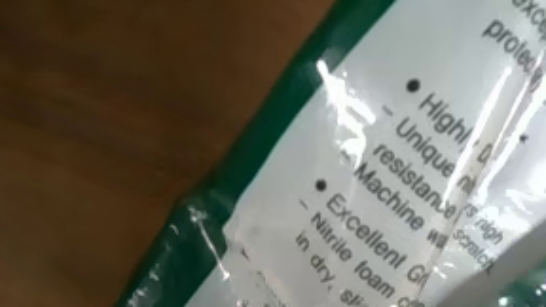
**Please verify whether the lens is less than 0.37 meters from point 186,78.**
Yes.

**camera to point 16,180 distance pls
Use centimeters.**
25.2 centimeters.

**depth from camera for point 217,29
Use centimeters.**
26.6 centimeters.

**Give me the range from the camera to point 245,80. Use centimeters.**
26.6 centimeters.

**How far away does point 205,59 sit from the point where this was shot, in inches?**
10.4 inches.

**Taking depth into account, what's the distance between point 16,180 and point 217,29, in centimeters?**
10.1 centimeters.

